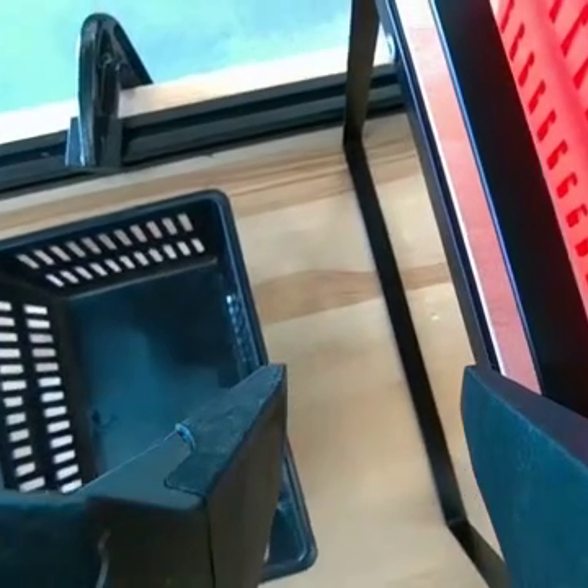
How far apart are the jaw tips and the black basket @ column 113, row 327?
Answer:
19.5 centimetres
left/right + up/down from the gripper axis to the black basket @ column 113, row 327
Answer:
12.2 centimetres left, then 4.7 centimetres down
